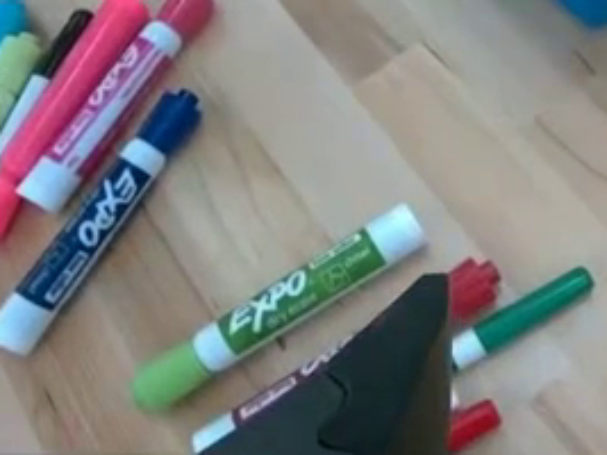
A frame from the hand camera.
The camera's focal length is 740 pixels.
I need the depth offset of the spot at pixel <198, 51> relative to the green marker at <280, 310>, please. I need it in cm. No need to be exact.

7 cm

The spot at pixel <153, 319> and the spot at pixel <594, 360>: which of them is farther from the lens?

The spot at pixel <153, 319>

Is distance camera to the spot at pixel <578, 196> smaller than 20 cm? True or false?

False

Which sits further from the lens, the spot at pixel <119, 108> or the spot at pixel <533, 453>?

The spot at pixel <119, 108>

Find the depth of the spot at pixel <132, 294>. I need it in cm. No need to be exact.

32 cm

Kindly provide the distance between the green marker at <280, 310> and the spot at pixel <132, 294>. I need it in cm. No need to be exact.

7 cm

